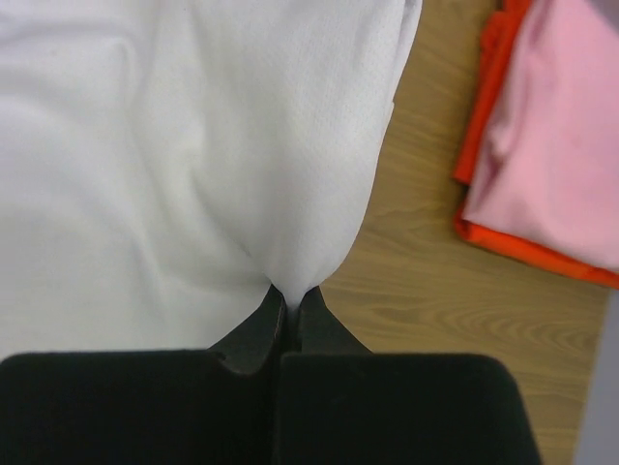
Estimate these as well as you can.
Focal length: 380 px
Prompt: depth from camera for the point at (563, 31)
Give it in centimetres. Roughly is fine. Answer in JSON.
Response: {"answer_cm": 26}

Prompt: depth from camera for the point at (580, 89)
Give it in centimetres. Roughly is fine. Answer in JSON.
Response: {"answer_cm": 27}

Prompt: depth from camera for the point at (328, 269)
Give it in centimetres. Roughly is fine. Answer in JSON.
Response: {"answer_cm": 12}

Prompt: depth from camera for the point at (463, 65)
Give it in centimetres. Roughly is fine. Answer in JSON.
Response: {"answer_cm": 30}

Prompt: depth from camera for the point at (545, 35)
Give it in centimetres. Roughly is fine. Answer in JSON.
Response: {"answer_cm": 26}

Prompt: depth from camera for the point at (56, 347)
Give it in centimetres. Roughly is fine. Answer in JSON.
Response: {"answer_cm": 19}

